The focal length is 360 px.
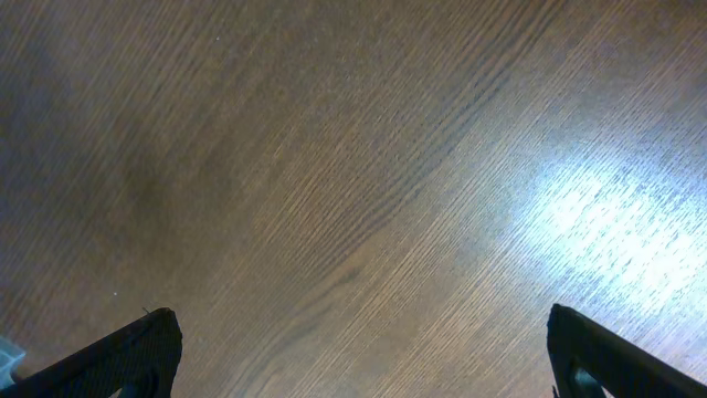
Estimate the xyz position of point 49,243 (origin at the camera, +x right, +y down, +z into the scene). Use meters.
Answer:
(-0.220, 0.034, 0.259)

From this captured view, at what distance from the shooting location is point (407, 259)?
0.256 metres

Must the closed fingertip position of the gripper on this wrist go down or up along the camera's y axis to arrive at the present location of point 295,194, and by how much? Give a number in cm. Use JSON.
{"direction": "up", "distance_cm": 3.7}

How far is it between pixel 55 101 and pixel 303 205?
0.606 ft

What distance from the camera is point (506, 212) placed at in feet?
0.823

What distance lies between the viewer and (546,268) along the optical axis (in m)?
0.256

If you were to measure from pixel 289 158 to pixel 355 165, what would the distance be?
0.045 metres

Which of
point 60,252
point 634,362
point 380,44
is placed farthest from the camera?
point 60,252

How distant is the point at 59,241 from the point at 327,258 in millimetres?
196

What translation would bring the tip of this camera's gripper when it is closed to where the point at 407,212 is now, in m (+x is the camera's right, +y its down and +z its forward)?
(0.040, -0.024, 0.157)

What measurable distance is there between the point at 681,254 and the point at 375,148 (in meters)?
0.232

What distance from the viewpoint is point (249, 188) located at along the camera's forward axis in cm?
25.1

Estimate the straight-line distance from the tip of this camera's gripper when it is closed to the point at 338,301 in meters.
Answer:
0.172

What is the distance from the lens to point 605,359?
7.2 centimetres

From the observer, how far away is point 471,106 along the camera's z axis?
0.790 feet

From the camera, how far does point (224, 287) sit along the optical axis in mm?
262

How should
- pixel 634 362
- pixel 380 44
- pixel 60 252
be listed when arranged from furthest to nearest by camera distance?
pixel 60 252
pixel 380 44
pixel 634 362

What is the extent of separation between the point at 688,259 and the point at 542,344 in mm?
119

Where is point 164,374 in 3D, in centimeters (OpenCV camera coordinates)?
(-4.6, 4.4, 8.8)

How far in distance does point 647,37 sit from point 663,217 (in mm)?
123

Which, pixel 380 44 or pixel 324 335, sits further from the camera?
pixel 324 335

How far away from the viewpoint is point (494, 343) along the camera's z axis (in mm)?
265

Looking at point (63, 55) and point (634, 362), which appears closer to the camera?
point (634, 362)

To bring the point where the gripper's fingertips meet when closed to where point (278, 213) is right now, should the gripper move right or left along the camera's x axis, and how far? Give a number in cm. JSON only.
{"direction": "left", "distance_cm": 5.0}

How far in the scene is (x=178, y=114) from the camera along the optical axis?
244 mm

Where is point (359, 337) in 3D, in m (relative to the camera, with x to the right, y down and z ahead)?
(0.007, 0.104, 0.266)
